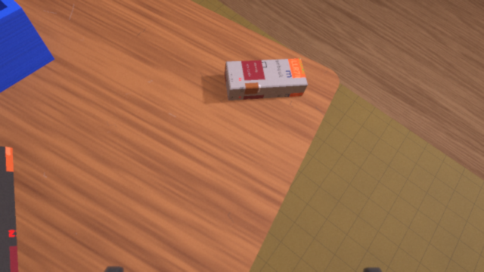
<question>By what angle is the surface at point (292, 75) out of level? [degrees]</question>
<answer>0</answer>
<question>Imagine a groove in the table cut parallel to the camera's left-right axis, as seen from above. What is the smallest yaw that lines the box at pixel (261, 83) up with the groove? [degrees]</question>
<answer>8</answer>
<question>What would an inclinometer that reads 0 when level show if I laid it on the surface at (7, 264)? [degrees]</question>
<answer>54</answer>
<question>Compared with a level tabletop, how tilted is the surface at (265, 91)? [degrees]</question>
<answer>89</answer>
